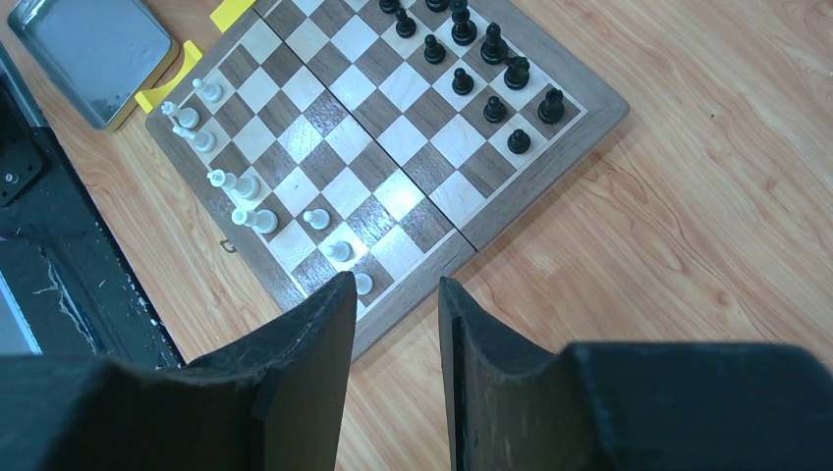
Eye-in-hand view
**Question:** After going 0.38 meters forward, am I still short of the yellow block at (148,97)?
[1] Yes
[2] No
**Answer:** 2

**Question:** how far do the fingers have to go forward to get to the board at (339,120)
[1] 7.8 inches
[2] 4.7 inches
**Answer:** 1

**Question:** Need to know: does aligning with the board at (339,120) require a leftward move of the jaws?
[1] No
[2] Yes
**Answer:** 2

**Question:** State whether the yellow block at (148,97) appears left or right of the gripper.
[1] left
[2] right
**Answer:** 1

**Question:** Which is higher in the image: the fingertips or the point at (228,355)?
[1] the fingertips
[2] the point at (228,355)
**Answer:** 1

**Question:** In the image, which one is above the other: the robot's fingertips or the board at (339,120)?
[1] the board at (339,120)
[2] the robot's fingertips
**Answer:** 1

